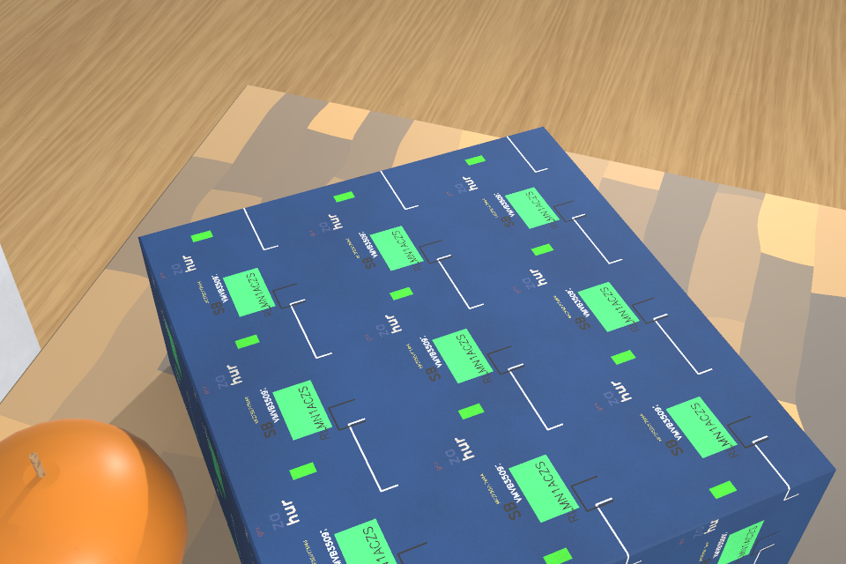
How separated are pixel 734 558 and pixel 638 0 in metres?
1.875

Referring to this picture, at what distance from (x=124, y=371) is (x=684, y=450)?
0.246 m

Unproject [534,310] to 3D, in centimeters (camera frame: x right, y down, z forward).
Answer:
(4.0, 1.0, 37.6)

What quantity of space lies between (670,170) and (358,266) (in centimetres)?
139.2

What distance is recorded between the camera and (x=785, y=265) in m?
0.504

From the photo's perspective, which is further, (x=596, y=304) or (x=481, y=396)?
(x=596, y=304)

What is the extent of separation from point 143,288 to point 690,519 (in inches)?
11.12

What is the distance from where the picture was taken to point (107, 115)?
5.876 ft

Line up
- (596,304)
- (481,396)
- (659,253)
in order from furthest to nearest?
(659,253) > (596,304) > (481,396)

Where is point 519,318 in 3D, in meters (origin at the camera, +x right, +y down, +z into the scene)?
(0.035, 0.013, 0.374)

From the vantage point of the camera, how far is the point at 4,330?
33.44 inches

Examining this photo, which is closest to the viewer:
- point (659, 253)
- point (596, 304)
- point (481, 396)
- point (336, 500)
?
point (336, 500)

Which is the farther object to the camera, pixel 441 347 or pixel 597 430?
pixel 441 347

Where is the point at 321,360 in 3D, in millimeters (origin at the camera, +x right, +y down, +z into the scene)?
(-35, 27, 359)

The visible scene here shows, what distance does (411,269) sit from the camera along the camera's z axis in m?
0.391

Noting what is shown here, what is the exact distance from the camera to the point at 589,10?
2.047 meters

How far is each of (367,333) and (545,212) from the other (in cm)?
9.4

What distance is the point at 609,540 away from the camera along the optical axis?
1.021 feet

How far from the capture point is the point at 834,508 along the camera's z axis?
40.9 centimetres

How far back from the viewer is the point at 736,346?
18.41 inches

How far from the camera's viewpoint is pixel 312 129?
22.67 inches

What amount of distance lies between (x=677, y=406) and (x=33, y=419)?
0.264 meters

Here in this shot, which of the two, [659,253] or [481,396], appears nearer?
[481,396]
